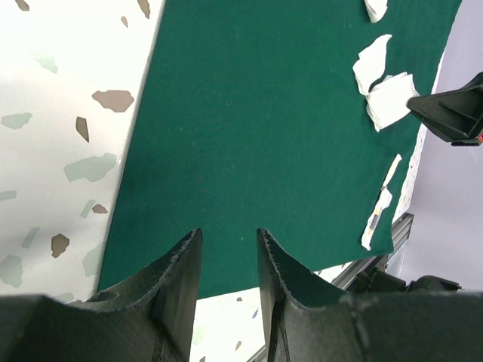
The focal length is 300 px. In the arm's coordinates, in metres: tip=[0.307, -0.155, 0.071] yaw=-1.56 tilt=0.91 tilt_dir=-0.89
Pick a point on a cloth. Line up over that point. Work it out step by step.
Cloth: pixel (253, 135)
Where the gripper would land: (164, 199)
Offset right in the picture: about 0.083 m
Offset up in the picture: about 0.032 m
Picture right, in the arm's axes = (cos(yaw), sin(yaw)) = (cos(-1.56), sin(-1.56)) = (0.011, -1.000)
Picture up, in the arm's axes = (-sin(yaw), cos(yaw)) = (1.000, 0.011)
Move = offset right * picture right + offset up * picture up = 0.083 * (0.011, -1.000) + 0.032 * (1.000, 0.011) = (0.033, -0.083) m
Goal = tip + move = (0.307, -0.155) + (0.033, -0.083) = (0.340, -0.238) m
Length of the move = sqrt(0.033^2 + (-0.083)^2) = 0.089 m
Lined up already (within 0.02 m)? 0.089 >= 0.02, so no
